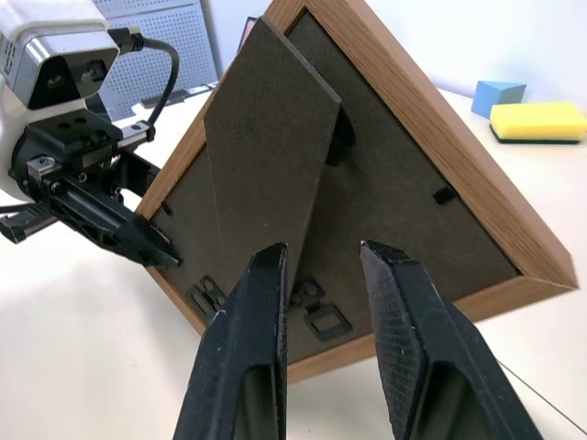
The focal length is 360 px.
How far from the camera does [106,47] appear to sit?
0.151 m

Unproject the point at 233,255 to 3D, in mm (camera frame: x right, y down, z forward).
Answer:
(-23, 15, 147)

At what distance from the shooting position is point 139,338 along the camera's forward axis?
0.278m

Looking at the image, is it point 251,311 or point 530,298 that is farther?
point 530,298

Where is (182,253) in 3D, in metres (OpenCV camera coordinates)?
(-0.053, 0.017, 0.179)

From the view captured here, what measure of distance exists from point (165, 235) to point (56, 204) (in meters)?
0.053

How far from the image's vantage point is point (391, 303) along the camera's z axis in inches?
2.91

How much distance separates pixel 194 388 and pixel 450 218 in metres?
0.081

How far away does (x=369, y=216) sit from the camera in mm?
116

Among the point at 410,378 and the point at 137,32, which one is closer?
the point at 410,378

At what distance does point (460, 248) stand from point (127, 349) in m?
0.257

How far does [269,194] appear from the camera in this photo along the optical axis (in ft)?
0.394

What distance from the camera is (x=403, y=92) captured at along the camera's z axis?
0.309 ft

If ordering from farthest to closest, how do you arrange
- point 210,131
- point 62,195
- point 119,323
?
point 119,323 > point 62,195 > point 210,131

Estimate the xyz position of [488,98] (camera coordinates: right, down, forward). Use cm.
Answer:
(26.1, -15.9, 47.2)

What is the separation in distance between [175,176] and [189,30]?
3.488 feet

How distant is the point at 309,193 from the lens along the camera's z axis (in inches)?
4.36

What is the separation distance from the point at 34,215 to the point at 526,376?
0.298 meters

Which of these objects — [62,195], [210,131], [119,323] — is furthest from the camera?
[119,323]

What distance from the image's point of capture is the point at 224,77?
0.111 meters

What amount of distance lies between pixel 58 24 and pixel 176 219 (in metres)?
0.091

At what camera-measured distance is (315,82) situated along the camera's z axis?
0.312 ft
